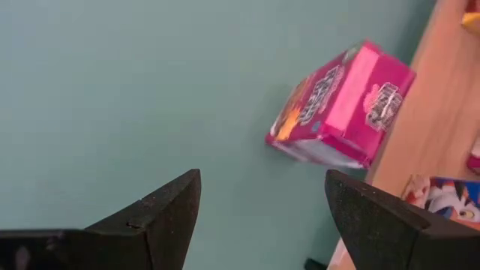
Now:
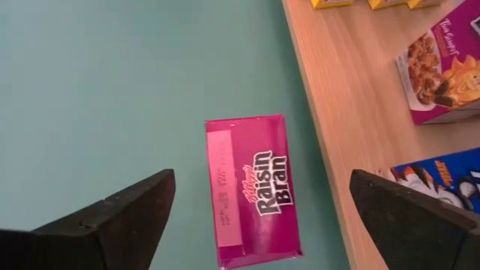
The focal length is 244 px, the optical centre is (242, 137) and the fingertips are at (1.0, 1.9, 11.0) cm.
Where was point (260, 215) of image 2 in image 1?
[365, 124]
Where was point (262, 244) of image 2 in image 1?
[356, 140]
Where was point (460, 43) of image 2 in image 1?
out of view
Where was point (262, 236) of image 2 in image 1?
[359, 135]
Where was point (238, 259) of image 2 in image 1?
[337, 137]
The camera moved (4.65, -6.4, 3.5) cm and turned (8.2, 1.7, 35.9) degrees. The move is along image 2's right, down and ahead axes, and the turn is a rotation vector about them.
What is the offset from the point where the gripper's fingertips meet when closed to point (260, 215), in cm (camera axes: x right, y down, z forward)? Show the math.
Same point in image 1: (365, 124)
Lens distortion: small
Without the rotation = (365, 124) rotated by (-8.2, -1.7, -35.9) degrees = (335, 91)
Shift in y = 91 - 215 = -124 px
Pixels from centre = 91 - 137 = -46 px
Depth = (focal length × move down - pixels from centre × move ahead) / shift = (244 × (-6.4) - (-46) × 3.5) / (-124) = (-1561.6 - (-161)) / (-124) = -1400.6 / (-124) = 11.3 cm
Right of the camera = (x - centre x) × depth / focal length = (260 - 242) × 11.3 / 244 = 0.8 cm
Down from the camera = (y - centre y) × depth / focal length = (215 - 137) × 11.3 / 244 = 3.6 cm
Offset = (right, down, depth) - fingertips = (0.8, 3.6, 11.3) - (1.0, 1.9, 11.0) = (-0.2, 1.7, 0.3) cm
Between the fingers? maybe
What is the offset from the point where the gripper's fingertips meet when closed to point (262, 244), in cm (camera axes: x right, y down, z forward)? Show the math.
Same point in image 1: (356, 140)
Lens distortion: small
Without the rotation = (356, 140) rotated by (-8.2, -1.7, -35.9) degrees = (338, 108)
Shift in y = 108 - 244 = -136 px
Pixels from centre = 108 - 137 = -29 px
Depth = (focal length × move down - pixels from centre × move ahead) / shift = (244 × (-6.4) - (-29) × 3.5) / (-136) = (-1561.6 - (-101.5)) / (-136) = -1460.1 / (-136) = 10.7 cm
Right of the camera = (x - centre x) × depth / focal length = (262 - 242) × 10.7 / 244 = 0.9 cm
Down from the camera = (y - centre y) × depth / focal length = (244 - 137) × 10.7 / 244 = 4.7 cm
Offset = (right, down, depth) - fingertips = (0.9, 4.7, 10.7) - (1.0, 1.9, 11.0) = (-0.1, 2.8, -0.3) cm
Between the fingers? no
